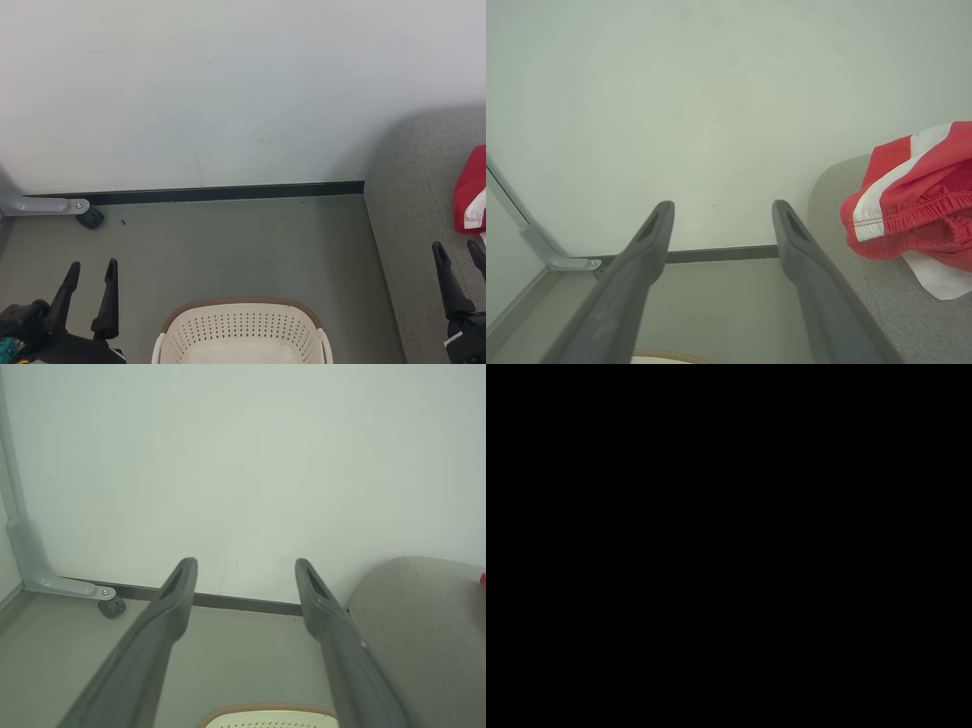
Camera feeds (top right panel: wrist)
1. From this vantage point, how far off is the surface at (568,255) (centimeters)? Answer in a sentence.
It's 86.9 cm away.
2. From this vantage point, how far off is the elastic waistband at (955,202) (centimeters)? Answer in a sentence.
It's 17.8 cm away.
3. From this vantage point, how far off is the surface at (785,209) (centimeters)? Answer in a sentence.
It's 10.1 cm away.
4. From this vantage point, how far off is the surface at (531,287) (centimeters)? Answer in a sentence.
It's 76.0 cm away.
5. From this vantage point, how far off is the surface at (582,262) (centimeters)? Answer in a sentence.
It's 80.5 cm away.
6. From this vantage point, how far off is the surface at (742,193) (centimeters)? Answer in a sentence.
It's 63.1 cm away.
